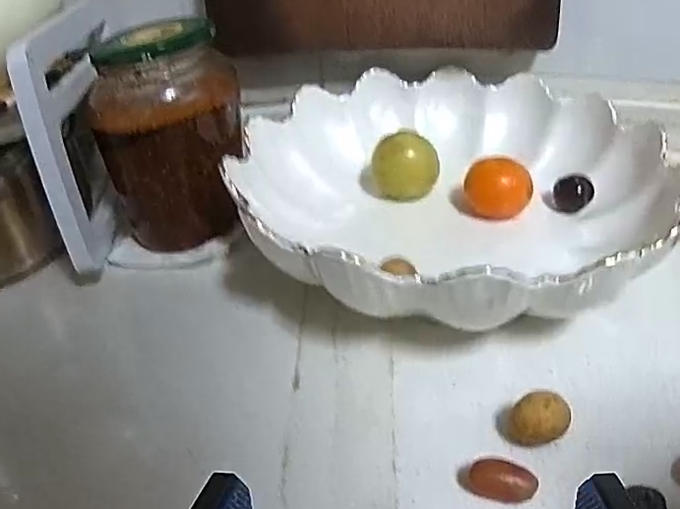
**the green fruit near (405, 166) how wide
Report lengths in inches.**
Best guess: 1.8 in.

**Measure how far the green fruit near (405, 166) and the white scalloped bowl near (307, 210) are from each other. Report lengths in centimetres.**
That's roughly 7.2 cm.

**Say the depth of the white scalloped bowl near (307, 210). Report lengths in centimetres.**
The depth is 39.4 cm.

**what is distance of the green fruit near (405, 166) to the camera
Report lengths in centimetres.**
Close to 39.6 cm.

